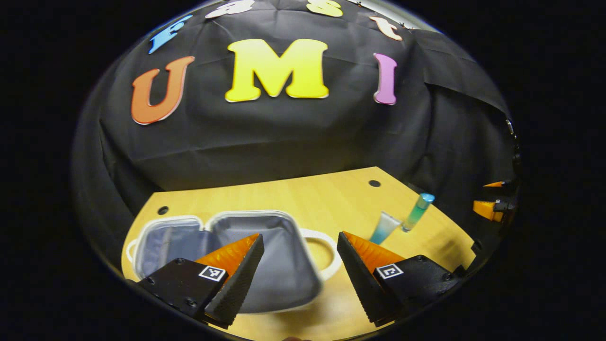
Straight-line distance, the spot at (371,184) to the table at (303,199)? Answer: 10.3 in
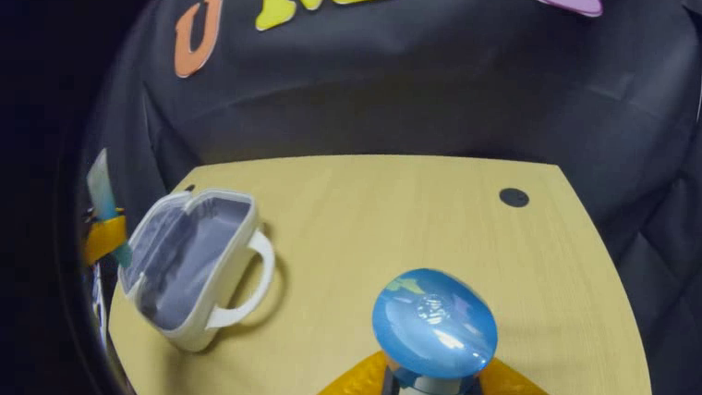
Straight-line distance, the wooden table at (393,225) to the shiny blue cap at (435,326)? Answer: 14.4 in
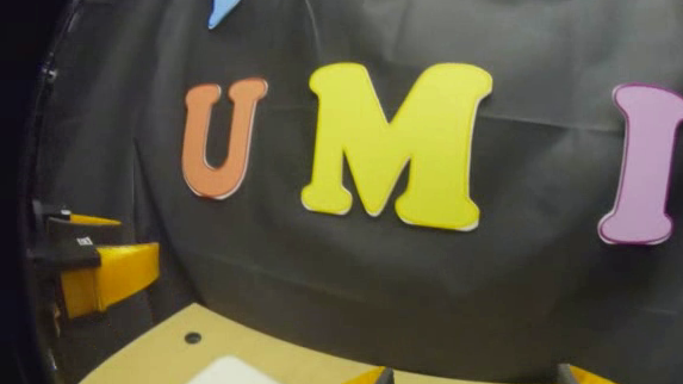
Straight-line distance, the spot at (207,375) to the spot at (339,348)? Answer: 11.5 in
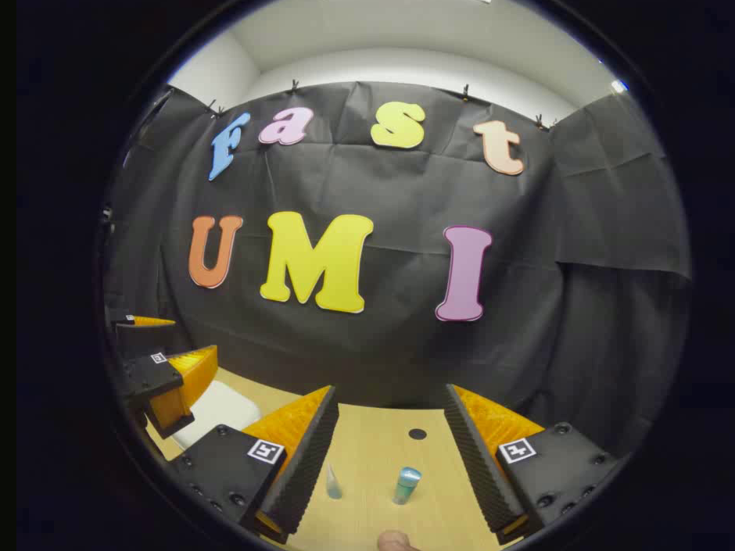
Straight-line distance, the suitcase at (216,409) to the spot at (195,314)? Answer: 16.1 in
